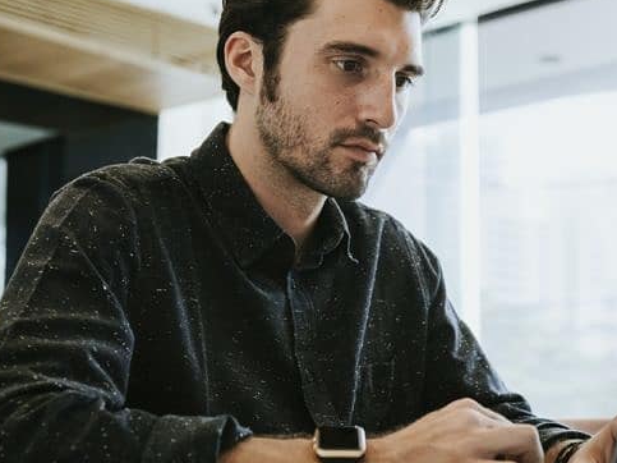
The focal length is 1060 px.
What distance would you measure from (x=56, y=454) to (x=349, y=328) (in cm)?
58

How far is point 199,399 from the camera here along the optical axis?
1.30 m

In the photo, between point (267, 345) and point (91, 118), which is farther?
point (91, 118)

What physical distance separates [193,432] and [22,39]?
4.40 m

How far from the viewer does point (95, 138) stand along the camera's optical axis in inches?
237

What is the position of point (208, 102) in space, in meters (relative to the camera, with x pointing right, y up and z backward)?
(-0.63, 0.81, -6.70)

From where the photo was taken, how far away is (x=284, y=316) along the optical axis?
1422mm

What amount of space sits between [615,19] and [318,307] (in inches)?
173

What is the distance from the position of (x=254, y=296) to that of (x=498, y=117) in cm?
465

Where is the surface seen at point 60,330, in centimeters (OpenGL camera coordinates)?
(-25, -10, -108)

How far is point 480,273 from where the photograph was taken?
227 inches

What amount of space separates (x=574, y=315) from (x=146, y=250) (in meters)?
4.35

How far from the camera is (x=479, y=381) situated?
5.03 feet

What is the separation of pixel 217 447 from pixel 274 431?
0.40 meters

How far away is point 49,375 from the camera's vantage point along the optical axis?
3.43ft

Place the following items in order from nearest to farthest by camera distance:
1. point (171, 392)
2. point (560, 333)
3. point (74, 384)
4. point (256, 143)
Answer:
point (74, 384)
point (171, 392)
point (256, 143)
point (560, 333)

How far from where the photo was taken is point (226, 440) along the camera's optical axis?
964 millimetres

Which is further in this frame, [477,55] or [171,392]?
[477,55]

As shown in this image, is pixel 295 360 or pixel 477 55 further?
pixel 477 55

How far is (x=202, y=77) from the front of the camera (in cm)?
568

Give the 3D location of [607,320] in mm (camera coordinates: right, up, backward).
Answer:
(1472, -437, -5201)

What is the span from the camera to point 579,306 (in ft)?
17.5

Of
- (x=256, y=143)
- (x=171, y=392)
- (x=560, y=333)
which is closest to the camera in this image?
(x=171, y=392)
